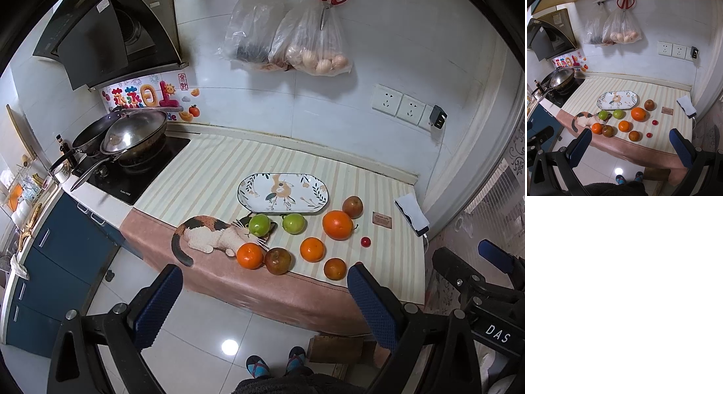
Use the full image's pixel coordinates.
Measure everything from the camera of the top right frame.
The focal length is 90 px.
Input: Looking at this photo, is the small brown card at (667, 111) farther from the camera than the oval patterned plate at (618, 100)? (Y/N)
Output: N
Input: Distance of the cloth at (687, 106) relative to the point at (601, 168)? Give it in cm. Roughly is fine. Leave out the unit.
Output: 121
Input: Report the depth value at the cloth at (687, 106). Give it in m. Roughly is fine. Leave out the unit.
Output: 0.50
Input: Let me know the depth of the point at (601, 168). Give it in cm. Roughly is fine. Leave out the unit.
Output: 93
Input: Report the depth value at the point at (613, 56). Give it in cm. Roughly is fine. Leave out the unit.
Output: 68
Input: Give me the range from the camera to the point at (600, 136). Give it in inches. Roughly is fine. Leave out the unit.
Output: 19
